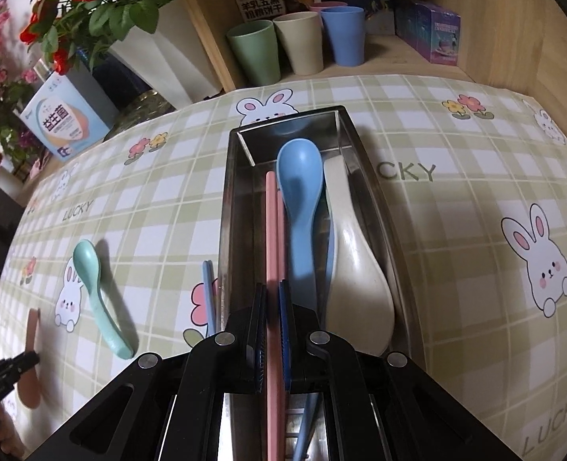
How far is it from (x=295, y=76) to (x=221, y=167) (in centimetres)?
23.6

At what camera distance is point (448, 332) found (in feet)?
0.383

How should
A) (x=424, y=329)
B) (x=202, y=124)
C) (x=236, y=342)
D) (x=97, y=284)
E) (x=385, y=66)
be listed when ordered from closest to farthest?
(x=236, y=342), (x=424, y=329), (x=97, y=284), (x=202, y=124), (x=385, y=66)

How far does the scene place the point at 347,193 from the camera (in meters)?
0.147

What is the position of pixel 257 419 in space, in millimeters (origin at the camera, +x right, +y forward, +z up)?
(-13, 110, -108)

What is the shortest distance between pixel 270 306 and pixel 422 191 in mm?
143

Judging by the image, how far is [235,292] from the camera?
0.127 metres

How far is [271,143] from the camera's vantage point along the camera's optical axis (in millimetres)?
200

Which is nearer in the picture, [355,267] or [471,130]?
[355,267]

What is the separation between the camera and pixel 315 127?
0.189 m

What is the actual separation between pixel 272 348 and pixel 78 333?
22.0 cm

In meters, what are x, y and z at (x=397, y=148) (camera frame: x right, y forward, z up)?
(0.103, 0.196, 0.074)

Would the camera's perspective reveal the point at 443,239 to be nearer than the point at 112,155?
Yes

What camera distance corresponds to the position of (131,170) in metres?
0.279

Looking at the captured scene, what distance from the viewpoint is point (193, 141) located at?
0.269 m

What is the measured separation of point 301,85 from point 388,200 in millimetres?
209

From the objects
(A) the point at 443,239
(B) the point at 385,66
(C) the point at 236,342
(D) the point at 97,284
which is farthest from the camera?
(B) the point at 385,66

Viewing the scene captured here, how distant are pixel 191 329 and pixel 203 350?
0.326ft

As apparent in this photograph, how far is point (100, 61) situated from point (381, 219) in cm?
69.5

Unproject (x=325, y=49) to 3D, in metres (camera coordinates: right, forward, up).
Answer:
(0.077, 0.339, 0.313)

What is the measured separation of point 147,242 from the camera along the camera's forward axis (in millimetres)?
204

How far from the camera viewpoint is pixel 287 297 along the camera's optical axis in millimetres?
101

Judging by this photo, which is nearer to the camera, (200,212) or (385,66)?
(200,212)
